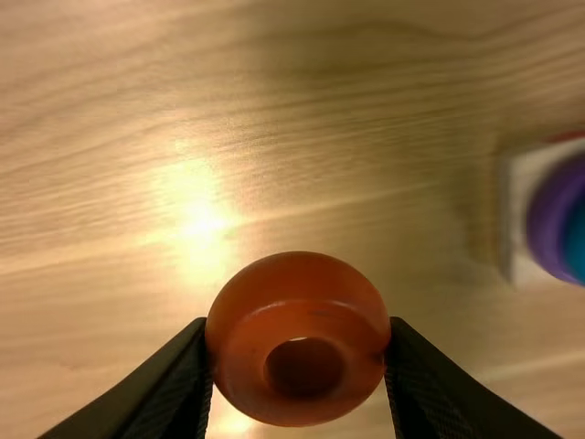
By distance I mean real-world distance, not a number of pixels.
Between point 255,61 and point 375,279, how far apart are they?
14.4cm

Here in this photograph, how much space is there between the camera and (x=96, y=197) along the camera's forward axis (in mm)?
190

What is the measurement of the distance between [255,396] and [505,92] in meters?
0.192

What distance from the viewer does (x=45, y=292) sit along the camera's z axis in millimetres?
210

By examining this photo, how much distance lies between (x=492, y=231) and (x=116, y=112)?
0.730 ft

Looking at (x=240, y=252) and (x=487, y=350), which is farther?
(x=487, y=350)

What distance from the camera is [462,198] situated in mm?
209

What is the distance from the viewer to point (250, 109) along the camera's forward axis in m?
0.180

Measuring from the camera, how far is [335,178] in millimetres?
198

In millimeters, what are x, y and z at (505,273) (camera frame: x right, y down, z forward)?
(132, 35, 222)

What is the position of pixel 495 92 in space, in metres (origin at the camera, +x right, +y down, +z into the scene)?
(0.105, -0.066, 0.186)

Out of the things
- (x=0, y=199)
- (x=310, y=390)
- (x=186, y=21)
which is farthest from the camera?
(x=0, y=199)

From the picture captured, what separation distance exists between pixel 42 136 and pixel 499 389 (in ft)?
1.143

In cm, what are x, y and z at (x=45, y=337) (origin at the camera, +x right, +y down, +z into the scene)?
(-15.8, 7.5, 22.3)

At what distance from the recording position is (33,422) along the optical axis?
0.820ft

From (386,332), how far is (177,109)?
14.8 cm

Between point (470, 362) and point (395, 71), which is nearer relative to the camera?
point (395, 71)

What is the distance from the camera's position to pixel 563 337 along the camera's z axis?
0.853 ft

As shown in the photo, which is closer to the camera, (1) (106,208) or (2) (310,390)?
(2) (310,390)

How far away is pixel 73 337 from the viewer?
0.737 feet

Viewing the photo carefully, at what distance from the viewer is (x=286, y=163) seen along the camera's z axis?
0.192 metres

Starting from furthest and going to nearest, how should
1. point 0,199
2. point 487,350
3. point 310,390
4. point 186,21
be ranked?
point 487,350
point 0,199
point 186,21
point 310,390

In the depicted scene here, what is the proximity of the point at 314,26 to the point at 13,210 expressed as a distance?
183 mm
